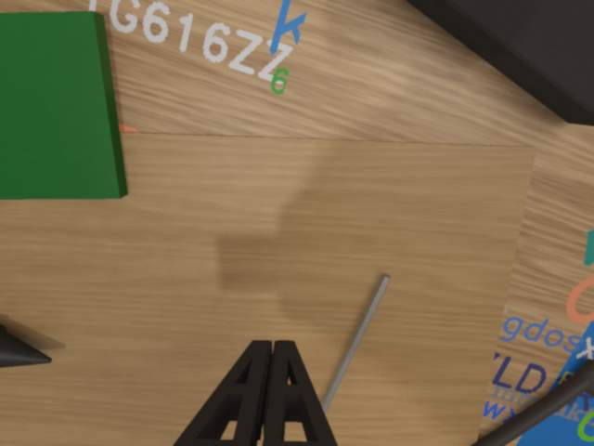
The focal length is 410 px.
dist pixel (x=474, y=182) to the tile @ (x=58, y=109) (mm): 140
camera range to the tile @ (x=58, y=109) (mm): 133
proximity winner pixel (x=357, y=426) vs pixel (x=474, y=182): pixel (x=474, y=182)
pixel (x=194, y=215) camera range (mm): 149
